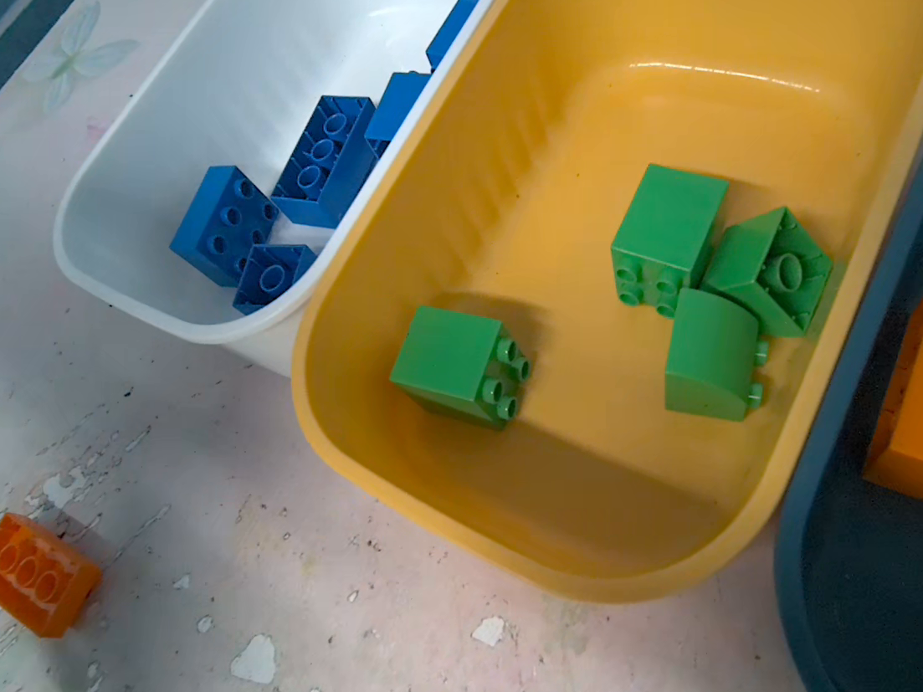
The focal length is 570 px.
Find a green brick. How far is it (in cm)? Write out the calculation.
Pixel: (459, 368)
Opposite edges: (404, 345), (520, 384)
Size in pixels = sqrt((520 - 404)^2 + (384 - 345)^2) = 122 px
Real size: about 4.8 cm
Depth = focal length * real size / size in pixels = 570 * 4.8 / 122 = 22.4 cm
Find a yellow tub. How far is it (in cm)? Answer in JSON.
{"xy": [716, 37], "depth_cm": 25.3}
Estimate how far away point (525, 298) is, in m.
0.25
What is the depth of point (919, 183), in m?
0.16
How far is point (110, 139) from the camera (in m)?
0.27
